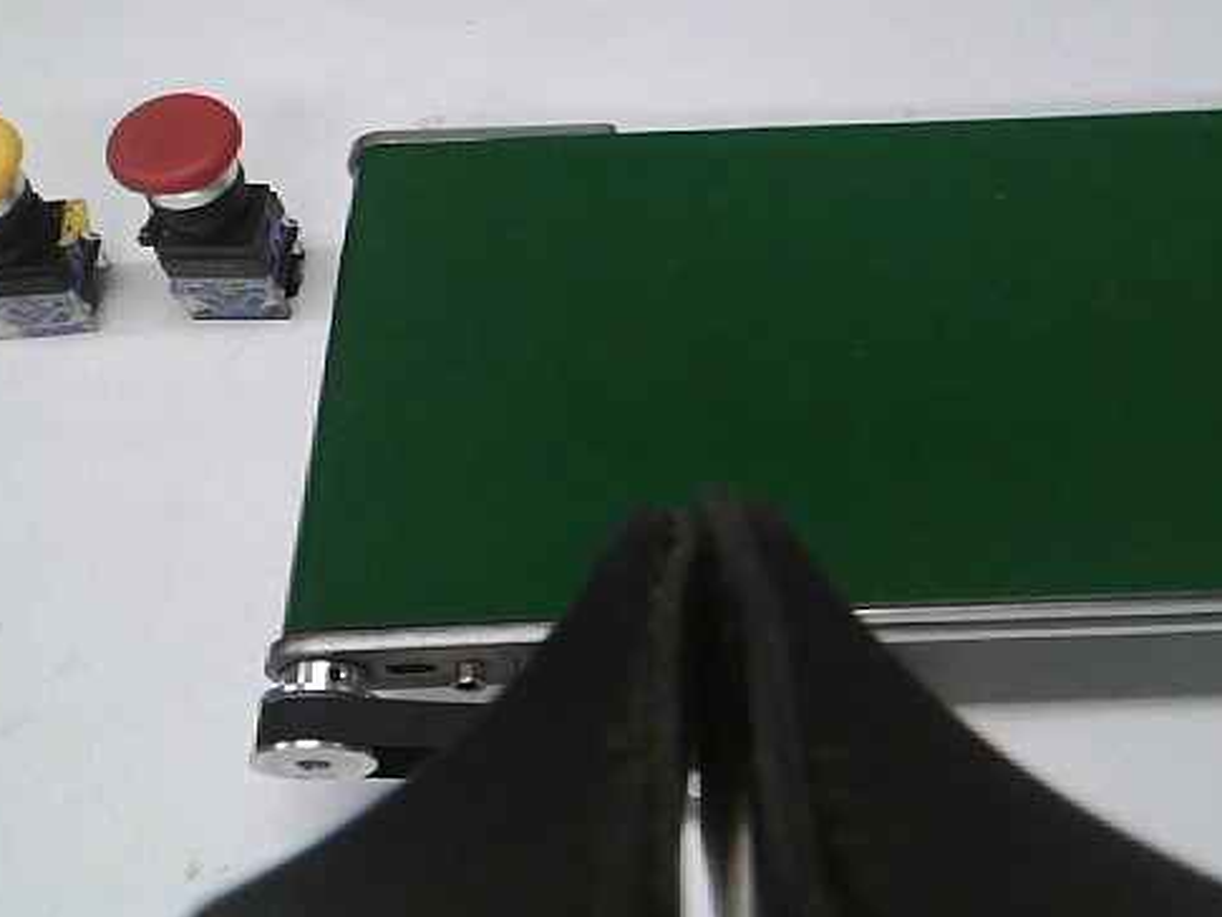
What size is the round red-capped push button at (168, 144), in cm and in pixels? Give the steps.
Real span ≈ 3.7 cm
Edges: (109, 144), (238, 144)
Apparent span = 238 - 109 = 129 px
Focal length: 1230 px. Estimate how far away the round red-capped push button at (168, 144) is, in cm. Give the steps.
Distance from the camera = focal length × real span / apparent span = 1230 × 3.7 / 129 = 35.3 cm
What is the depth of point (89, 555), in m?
0.368
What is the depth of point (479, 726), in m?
0.080
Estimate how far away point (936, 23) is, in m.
0.492
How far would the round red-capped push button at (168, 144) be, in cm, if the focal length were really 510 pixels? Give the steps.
Distance from the camera = focal length × real span / apparent span = 510 × 3.7 / 129 = 14.6 cm
